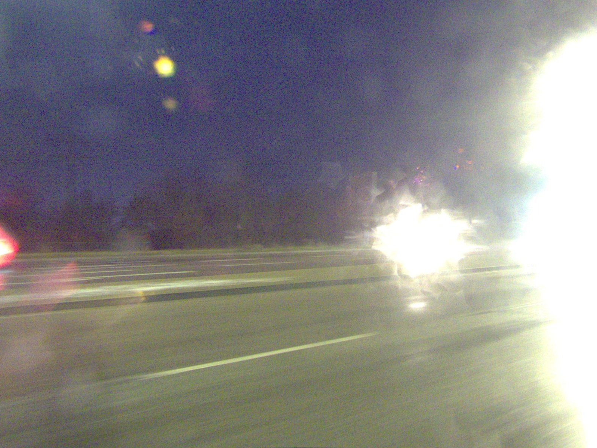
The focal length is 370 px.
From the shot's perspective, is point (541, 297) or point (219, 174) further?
point (219, 174)

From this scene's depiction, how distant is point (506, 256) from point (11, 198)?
59238 mm

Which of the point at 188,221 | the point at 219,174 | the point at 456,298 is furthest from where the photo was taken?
the point at 219,174

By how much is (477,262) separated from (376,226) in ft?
89.3

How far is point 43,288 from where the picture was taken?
7.20 meters

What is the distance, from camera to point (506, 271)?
11.4 m

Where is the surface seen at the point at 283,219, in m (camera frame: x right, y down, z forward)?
(-1.38, -0.43, 34.37)

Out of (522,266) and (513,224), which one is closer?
(522,266)

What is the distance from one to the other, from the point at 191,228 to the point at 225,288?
935 inches

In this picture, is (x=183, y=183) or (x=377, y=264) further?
(x=183, y=183)

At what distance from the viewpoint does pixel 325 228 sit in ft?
119

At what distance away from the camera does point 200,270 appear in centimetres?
1092

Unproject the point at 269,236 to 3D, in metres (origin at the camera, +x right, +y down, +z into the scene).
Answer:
(-2.60, 1.08, 33.27)

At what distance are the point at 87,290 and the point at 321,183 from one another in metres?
42.0

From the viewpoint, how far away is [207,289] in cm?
750

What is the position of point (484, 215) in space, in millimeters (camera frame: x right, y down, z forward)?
(24854, -1123, 48921)

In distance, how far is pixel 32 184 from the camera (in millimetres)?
52605

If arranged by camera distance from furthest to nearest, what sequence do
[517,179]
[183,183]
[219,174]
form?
1. [517,179]
2. [183,183]
3. [219,174]

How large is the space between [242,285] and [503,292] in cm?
561

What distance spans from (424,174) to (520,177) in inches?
846

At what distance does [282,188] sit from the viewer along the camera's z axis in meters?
36.5

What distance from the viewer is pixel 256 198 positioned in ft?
108

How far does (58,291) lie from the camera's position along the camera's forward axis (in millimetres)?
6801
